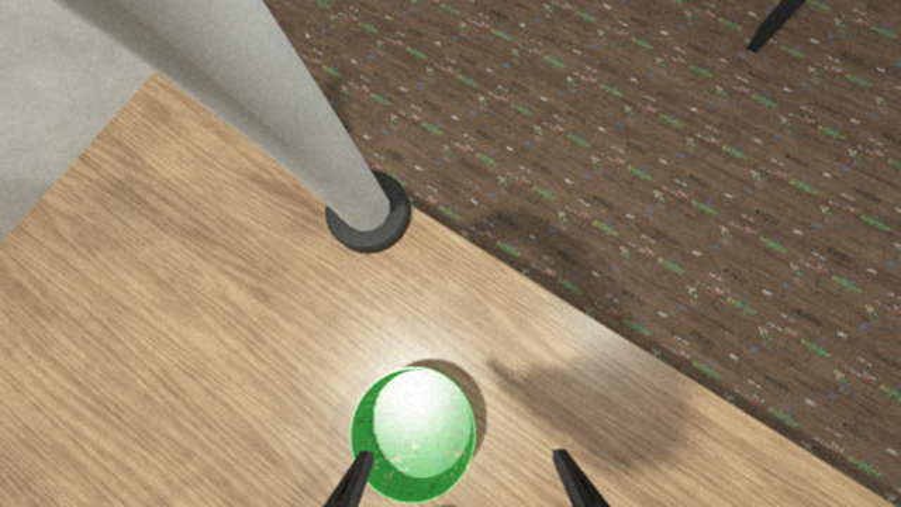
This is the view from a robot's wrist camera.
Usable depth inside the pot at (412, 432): 5.2 cm
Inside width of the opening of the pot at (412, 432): 10.3 cm
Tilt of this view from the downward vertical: 14 degrees
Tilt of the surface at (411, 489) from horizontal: 86 degrees
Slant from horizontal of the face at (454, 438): 0 degrees
